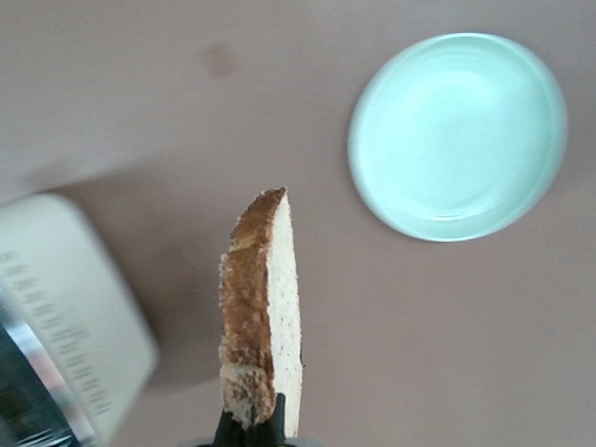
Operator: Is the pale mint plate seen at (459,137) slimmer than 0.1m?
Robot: nope
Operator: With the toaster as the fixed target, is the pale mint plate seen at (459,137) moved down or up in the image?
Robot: down
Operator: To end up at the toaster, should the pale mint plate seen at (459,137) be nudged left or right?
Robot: left
